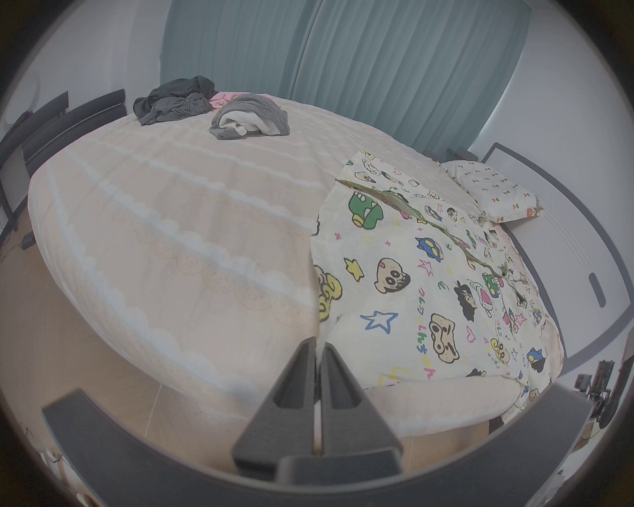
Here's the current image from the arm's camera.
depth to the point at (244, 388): 8.3 cm.
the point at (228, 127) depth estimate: 26.8 cm.
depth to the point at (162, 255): 10.9 cm.
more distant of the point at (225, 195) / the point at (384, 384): The point at (225, 195).
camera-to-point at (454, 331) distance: 12.6 cm.
